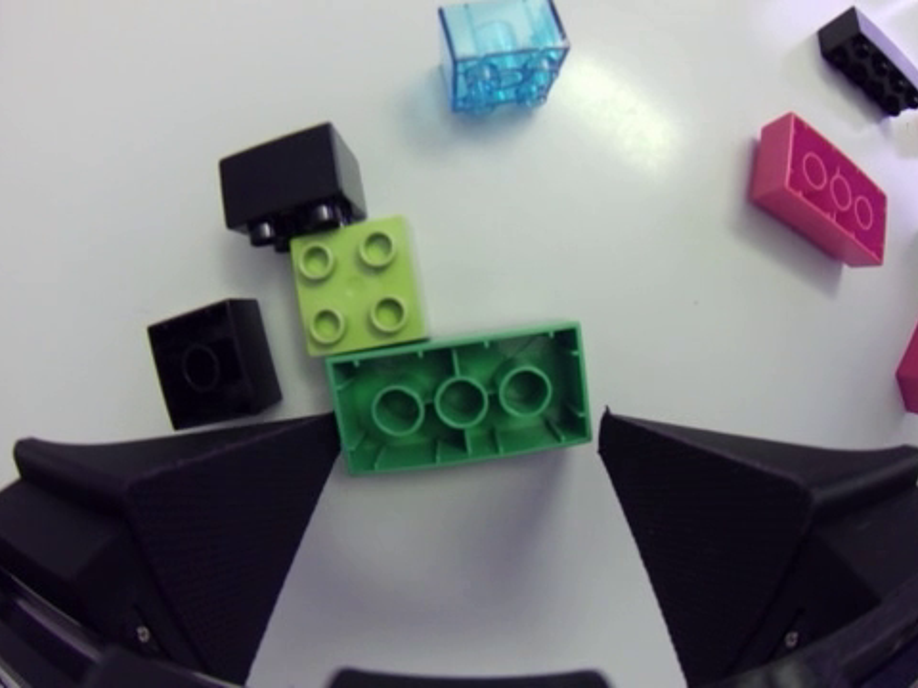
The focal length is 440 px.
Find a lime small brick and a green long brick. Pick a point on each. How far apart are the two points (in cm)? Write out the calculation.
Lime small brick: pixel (360, 283), depth ~ 10.5 cm
Green long brick: pixel (461, 398), depth ~ 10.8 cm
Difference in the image plane ~ 3.8 cm
Depth difference = 10.8 - 10.5 = 0.3 cm
Distance = sqrt(difference in the image plane**2 + depth difference**2) = sqrt(3.8**2 + 0.3**2) = 3.8 cm
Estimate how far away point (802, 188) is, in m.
0.108
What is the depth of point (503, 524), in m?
0.128
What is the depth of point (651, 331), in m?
0.127
